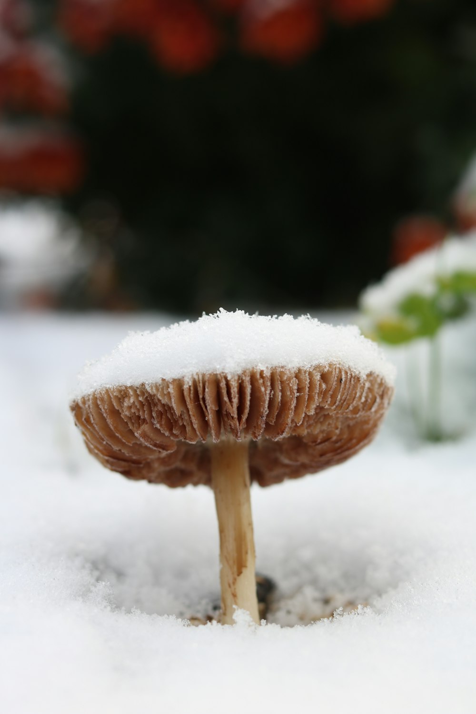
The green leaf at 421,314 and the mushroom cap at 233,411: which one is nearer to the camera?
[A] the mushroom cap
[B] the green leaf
[A]
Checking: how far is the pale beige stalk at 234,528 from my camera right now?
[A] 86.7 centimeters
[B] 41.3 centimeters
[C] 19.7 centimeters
[C]
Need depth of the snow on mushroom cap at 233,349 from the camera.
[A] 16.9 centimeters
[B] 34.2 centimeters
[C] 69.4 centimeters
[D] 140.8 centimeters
[A]
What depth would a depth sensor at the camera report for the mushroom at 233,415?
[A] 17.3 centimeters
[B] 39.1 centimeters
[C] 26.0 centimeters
[A]
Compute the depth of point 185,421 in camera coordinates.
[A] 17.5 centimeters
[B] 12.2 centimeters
[A]
